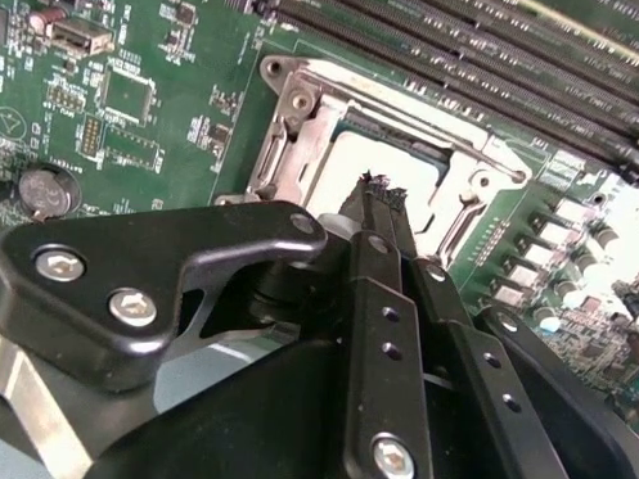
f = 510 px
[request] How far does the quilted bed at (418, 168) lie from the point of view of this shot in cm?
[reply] not visible
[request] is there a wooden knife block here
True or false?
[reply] false
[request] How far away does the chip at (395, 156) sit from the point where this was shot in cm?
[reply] 17.4
